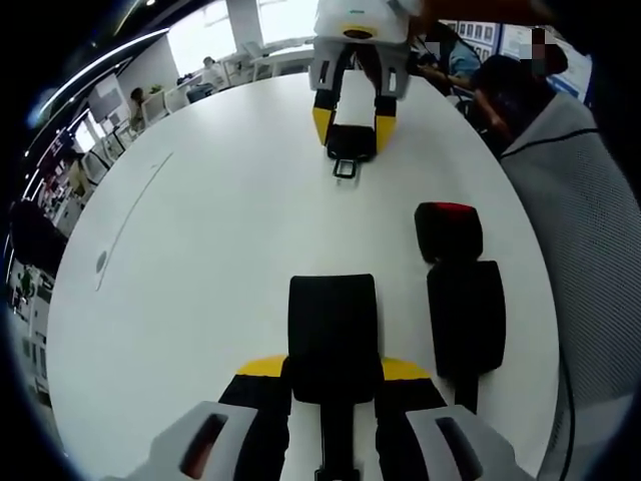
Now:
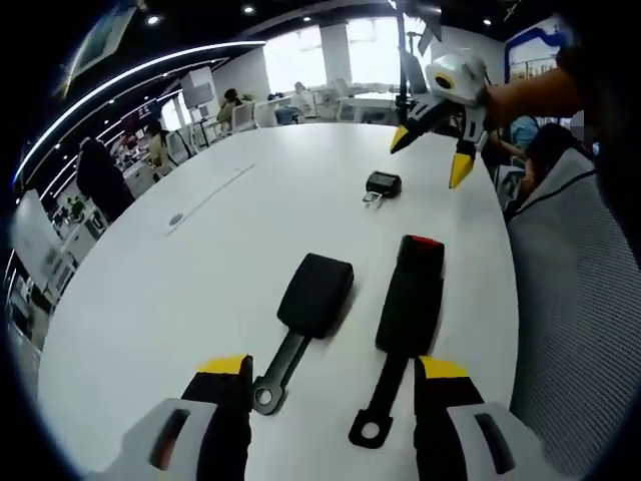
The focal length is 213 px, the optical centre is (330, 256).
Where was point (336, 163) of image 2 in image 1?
[273, 121]
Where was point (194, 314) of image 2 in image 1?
[172, 402]
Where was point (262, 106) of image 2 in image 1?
[173, 93]
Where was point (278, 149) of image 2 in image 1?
[194, 128]
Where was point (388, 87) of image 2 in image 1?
[303, 40]
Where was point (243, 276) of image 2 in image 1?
[205, 328]
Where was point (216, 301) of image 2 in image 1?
[188, 378]
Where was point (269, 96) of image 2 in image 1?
[179, 80]
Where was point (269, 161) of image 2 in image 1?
[189, 143]
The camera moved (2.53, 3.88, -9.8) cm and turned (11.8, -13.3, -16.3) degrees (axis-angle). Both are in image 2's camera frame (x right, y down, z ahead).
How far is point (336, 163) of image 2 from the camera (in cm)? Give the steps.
In image 1: (273, 121)
Lens distortion: too large to triangulate
Depth by eye: about 44.3 cm
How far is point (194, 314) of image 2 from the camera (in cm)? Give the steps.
In image 1: (172, 402)
Lens distortion: too large to triangulate
Depth by eye: about 21.7 cm
